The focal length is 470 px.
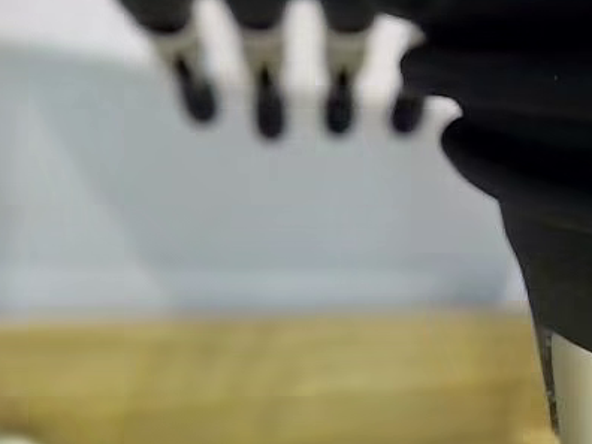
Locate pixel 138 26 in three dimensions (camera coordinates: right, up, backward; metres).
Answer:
(-0.039, 0.049, -0.118)

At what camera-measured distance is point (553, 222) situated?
70 millimetres

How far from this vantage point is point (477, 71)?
6.4 centimetres

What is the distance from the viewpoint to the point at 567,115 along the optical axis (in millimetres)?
58

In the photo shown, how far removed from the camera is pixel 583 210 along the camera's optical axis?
0.210 ft

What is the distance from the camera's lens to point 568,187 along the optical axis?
0.065m

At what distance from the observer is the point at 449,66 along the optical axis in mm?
67

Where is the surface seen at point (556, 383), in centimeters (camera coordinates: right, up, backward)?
(5.7, -3.5, -10.1)

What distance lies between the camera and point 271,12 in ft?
0.341

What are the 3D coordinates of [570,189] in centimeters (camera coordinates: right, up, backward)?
(3.9, 0.5, -6.5)

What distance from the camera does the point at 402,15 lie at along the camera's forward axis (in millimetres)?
70

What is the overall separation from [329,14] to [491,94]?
2.13 inches

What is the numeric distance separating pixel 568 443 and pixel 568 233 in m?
0.057

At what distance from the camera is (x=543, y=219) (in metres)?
0.072
